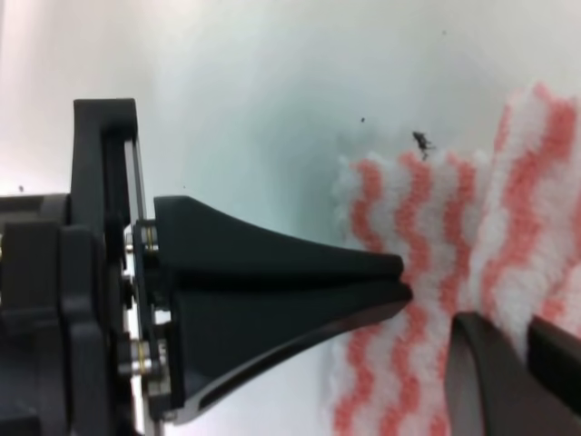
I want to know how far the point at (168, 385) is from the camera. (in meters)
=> 0.113 m.
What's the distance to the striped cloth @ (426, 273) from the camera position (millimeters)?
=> 145 mm.
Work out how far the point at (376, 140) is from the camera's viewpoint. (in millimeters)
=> 178 mm.
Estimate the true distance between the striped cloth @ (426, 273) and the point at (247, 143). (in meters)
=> 0.082 m.
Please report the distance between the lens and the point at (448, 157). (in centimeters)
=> 14.2 cm.
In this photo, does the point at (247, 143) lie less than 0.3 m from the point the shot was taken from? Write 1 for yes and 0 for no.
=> 1
